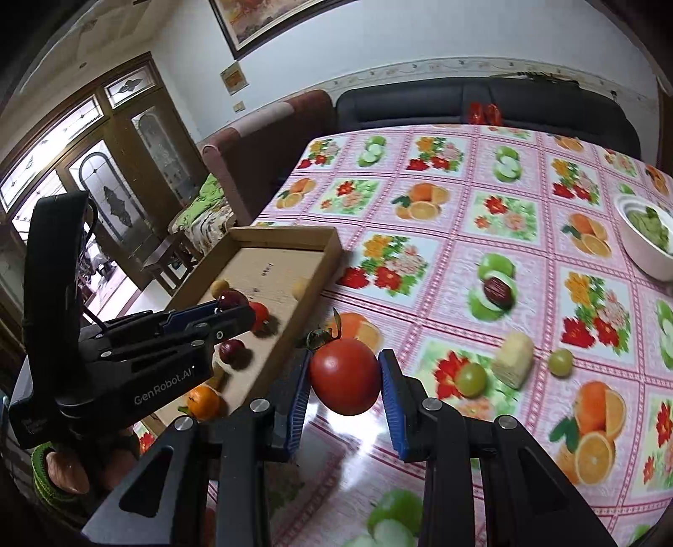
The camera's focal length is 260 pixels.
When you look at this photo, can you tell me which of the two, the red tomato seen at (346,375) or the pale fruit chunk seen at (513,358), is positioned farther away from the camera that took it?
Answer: The pale fruit chunk
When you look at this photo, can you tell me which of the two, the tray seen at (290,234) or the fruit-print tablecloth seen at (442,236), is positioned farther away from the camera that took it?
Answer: The tray
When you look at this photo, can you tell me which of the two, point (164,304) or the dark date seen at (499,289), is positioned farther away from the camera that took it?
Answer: Point (164,304)
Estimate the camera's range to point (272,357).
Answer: Around 8.4 in
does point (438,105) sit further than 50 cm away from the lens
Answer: Yes
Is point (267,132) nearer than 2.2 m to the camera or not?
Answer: Yes
